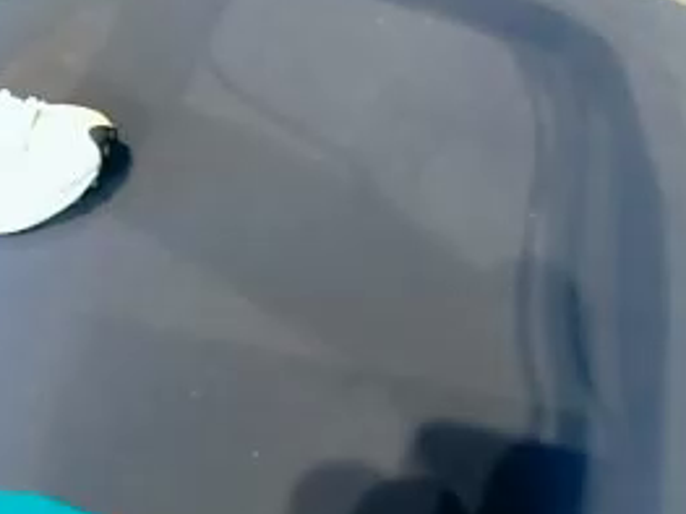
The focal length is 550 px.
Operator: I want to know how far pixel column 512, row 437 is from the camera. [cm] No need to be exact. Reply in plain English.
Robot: In this image, the depth of pixel column 512, row 437 is roughly 33 cm.
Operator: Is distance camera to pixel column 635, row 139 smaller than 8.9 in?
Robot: no
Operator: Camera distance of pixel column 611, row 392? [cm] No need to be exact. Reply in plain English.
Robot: Pixel column 611, row 392 has a depth from the camera of 34 cm.
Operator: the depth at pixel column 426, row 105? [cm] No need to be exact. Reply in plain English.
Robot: Relative to the camera, pixel column 426, row 105 sits at a depth of 45 cm.
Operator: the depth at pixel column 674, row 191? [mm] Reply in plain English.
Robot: The camera sees pixel column 674, row 191 at a depth of 409 mm.
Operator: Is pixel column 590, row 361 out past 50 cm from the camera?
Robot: no
